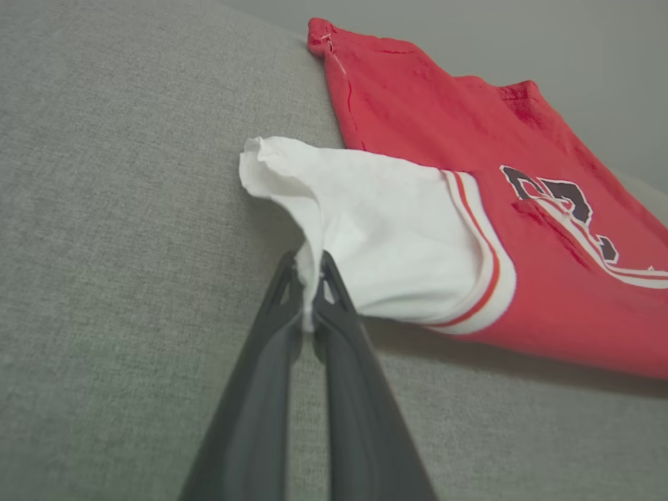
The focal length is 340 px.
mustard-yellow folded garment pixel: not visible
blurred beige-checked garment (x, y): not in this picture
